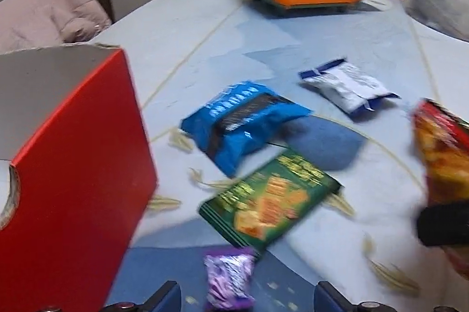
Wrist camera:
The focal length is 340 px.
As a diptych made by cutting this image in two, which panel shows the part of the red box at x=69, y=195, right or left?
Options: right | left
left
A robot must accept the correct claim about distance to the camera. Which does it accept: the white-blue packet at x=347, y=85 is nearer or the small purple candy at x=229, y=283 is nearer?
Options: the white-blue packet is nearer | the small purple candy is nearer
the small purple candy is nearer
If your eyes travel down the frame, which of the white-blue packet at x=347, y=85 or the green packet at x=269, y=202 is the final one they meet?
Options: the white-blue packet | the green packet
the green packet
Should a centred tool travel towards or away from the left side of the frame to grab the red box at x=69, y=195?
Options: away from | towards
towards
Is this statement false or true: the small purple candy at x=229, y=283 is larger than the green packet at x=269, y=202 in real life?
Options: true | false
false
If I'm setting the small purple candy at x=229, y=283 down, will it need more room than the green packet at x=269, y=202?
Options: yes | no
no
